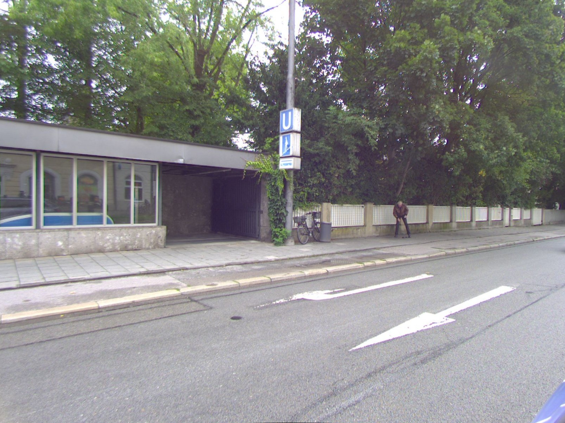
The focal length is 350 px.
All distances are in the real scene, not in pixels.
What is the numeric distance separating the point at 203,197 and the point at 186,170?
4.81 feet

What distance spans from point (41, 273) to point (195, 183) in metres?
8.47

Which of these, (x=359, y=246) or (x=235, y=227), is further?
(x=235, y=227)

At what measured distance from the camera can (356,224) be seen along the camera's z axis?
1528cm

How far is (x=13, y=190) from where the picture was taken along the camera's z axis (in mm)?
11330

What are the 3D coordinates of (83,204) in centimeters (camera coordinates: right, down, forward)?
(-698, -25, 1256)

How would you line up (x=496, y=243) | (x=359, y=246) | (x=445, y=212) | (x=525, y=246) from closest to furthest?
(x=359, y=246) < (x=525, y=246) < (x=496, y=243) < (x=445, y=212)

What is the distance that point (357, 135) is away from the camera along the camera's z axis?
1460cm

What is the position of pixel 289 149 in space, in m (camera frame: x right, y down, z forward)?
(0.22, -1.96, 11.42)

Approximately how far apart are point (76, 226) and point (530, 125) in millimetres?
19149

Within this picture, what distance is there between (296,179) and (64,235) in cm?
736

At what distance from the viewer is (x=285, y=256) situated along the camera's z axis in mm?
9892

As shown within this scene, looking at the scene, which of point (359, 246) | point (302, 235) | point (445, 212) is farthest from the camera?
point (445, 212)

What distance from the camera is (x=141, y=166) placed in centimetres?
1223

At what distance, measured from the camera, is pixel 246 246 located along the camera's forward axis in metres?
11.2

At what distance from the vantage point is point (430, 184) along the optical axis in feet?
64.0

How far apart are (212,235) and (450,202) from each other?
48.1 ft

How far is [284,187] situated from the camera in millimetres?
12709

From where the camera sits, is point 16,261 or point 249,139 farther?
point 249,139

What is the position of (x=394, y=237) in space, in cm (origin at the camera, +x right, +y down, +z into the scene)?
(502, 110, 1556)

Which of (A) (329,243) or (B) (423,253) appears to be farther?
(A) (329,243)

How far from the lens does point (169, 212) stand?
47.4 ft

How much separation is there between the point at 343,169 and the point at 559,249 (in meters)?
9.03
